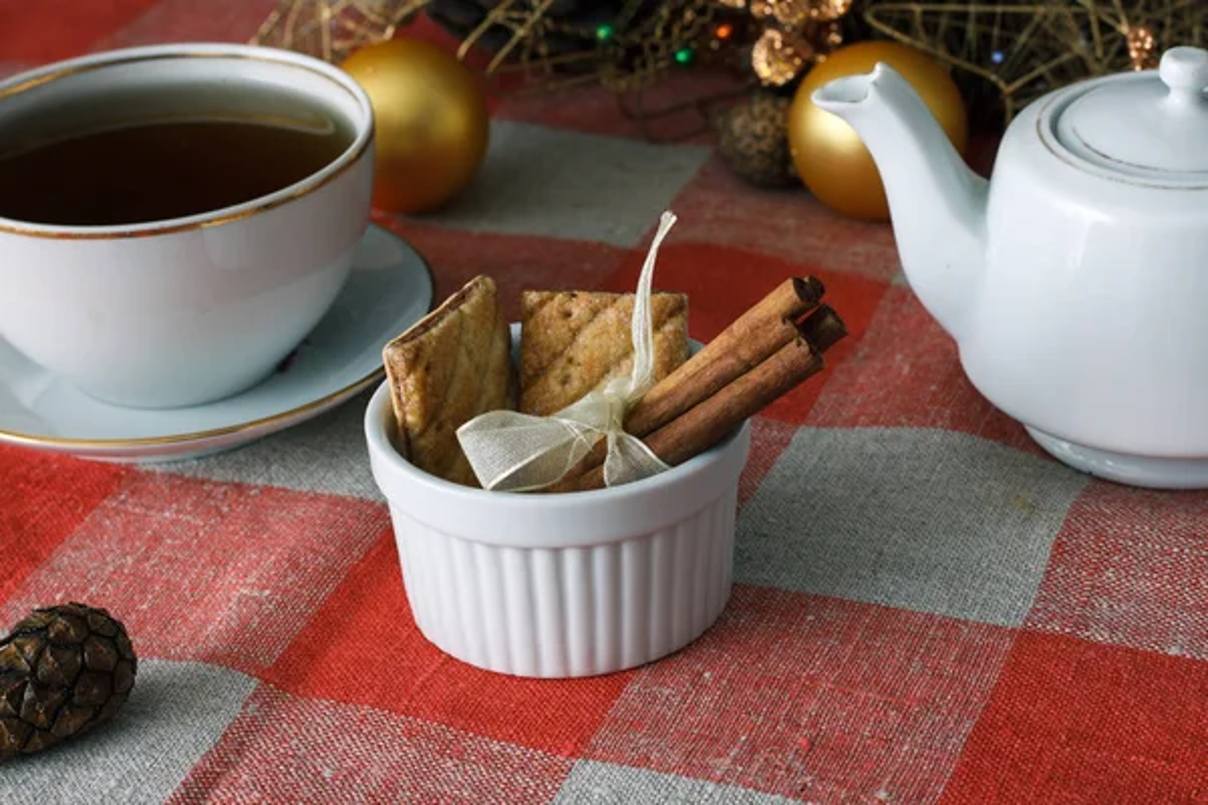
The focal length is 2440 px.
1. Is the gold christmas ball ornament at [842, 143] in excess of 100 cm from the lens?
No.
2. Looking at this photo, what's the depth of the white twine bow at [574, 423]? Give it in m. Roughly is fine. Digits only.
0.57
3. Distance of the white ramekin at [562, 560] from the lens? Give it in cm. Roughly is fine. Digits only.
56
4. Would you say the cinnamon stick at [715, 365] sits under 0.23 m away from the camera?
No.
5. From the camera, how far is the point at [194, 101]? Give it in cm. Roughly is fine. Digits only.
71
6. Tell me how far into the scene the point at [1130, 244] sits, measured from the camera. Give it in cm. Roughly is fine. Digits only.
60
